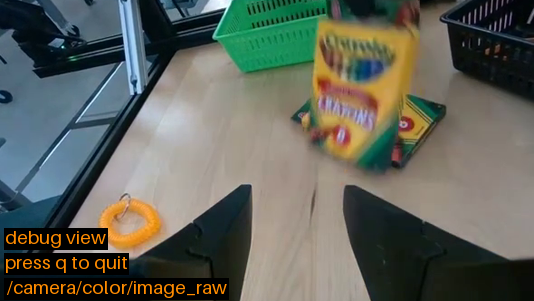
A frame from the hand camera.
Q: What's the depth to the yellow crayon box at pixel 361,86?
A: Depth: 0.199 m.
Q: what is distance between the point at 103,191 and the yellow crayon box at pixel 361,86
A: I'd say 0.262 m.
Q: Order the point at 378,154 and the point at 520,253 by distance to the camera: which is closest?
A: The point at 520,253.
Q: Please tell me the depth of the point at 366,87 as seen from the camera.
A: Estimated at 0.197 m.
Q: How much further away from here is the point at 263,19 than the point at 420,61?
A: Roughly 0.112 m.
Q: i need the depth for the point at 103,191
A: Somewhere near 0.296 m.
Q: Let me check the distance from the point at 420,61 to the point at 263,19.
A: 0.215 m
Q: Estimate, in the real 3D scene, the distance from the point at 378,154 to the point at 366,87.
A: approx 0.048 m
